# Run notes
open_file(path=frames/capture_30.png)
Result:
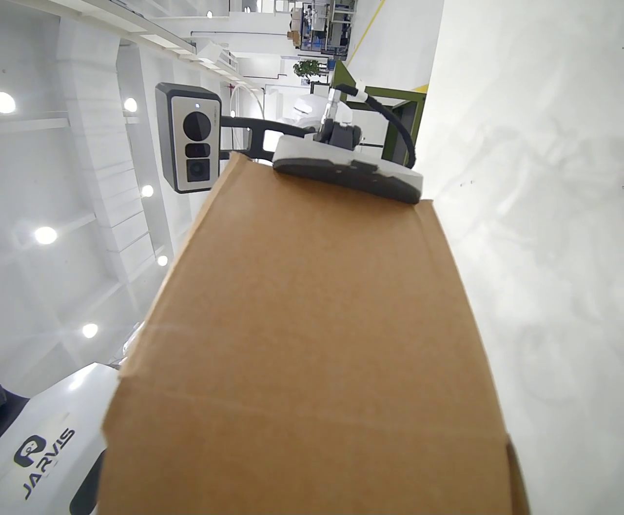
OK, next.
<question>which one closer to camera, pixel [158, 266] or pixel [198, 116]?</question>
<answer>pixel [198, 116]</answer>
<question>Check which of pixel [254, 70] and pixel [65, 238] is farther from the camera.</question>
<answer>pixel [254, 70]</answer>
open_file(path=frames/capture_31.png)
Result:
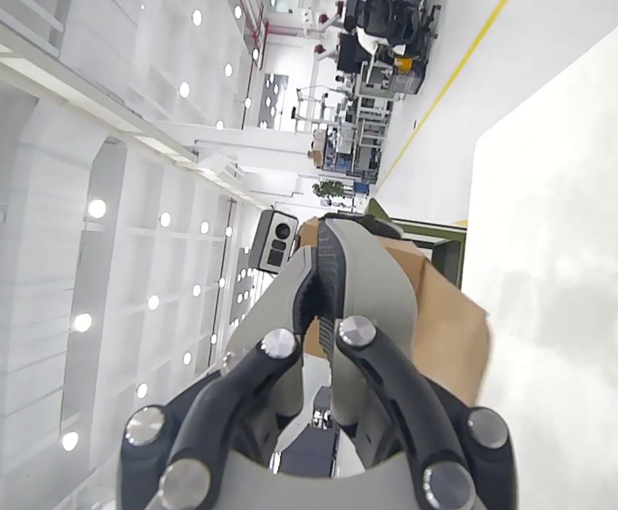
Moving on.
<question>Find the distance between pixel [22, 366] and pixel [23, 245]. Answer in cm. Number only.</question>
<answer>125</answer>
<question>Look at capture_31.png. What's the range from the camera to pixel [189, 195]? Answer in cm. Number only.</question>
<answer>565</answer>
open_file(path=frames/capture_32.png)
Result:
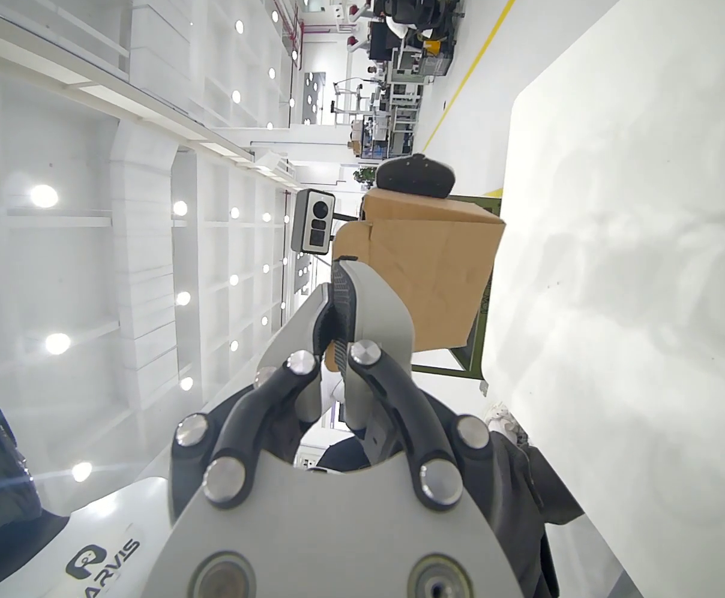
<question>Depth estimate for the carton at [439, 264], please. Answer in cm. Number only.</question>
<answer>16</answer>
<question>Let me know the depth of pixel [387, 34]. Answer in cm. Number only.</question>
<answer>246</answer>
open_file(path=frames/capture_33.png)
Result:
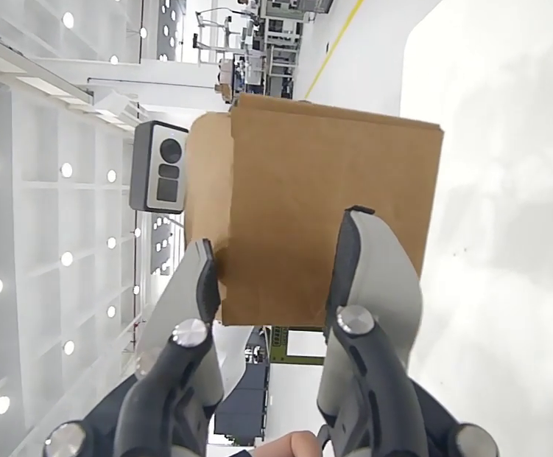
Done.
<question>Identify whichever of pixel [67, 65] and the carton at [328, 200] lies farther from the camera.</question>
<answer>pixel [67, 65]</answer>
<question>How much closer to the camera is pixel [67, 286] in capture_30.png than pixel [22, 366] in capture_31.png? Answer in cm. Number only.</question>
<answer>61</answer>
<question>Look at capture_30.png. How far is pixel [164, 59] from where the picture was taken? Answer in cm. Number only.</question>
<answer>365</answer>
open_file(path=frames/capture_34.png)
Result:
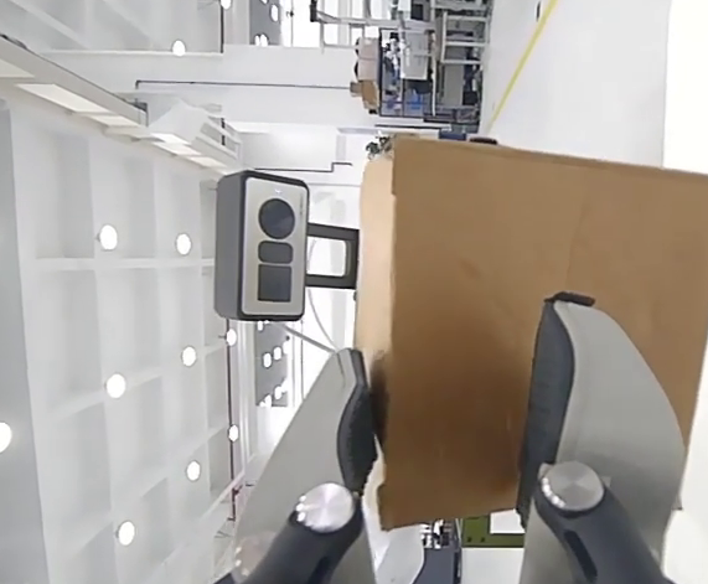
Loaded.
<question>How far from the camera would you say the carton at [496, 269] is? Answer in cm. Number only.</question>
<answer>13</answer>
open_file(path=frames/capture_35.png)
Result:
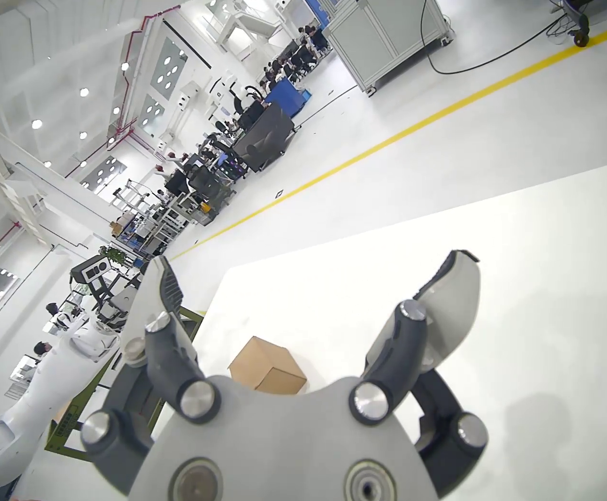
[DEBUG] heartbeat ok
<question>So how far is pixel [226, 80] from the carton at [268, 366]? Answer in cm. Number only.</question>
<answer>334</answer>
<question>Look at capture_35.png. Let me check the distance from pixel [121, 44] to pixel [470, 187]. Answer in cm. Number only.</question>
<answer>633</answer>
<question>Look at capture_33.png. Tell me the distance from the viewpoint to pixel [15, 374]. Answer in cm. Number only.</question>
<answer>407</answer>
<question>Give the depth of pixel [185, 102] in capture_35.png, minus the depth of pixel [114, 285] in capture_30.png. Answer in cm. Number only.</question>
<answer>129</answer>
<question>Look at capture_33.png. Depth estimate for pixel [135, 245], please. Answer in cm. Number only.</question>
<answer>632</answer>
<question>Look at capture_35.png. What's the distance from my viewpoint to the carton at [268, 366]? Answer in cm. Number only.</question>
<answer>34</answer>
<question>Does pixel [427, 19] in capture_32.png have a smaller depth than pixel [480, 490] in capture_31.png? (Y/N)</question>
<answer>N</answer>
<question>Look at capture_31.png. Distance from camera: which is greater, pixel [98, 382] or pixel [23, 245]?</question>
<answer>pixel [98, 382]</answer>
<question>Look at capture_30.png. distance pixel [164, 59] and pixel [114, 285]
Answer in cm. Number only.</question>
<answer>390</answer>
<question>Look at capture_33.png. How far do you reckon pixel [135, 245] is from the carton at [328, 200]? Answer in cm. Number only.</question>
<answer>670</answer>
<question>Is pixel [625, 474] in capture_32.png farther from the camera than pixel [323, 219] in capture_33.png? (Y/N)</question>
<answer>Y</answer>
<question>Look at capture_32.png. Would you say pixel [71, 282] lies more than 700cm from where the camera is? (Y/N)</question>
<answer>N</answer>
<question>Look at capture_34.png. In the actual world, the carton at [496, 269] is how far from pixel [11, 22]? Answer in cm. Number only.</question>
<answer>518</answer>
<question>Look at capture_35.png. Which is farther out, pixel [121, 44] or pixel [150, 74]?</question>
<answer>pixel [150, 74]</answer>
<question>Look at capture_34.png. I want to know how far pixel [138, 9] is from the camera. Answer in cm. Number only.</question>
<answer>545</answer>
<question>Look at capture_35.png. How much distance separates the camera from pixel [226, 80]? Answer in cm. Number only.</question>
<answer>262</answer>
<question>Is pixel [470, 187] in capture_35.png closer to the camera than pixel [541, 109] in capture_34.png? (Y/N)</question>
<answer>Y</answer>
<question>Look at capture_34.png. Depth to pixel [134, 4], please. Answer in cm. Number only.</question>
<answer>542</answer>
